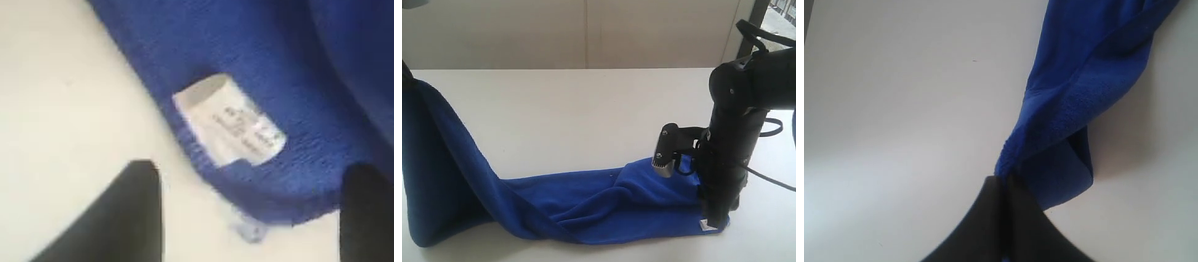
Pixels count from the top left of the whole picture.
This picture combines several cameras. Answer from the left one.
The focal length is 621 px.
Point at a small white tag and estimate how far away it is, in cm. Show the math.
Pixel: (229, 126)
Edges: (200, 81), (259, 164)
Size in the image = sqrt((259 - 200)^2 + (164 - 81)^2) = 102 px
True size ≈ 2.8 cm
Depth = focal length * true size / size in the image = 621 * 2.8 / 102 = 17.0 cm
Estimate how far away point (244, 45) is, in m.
0.16
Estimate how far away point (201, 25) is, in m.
0.16
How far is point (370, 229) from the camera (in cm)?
9.3
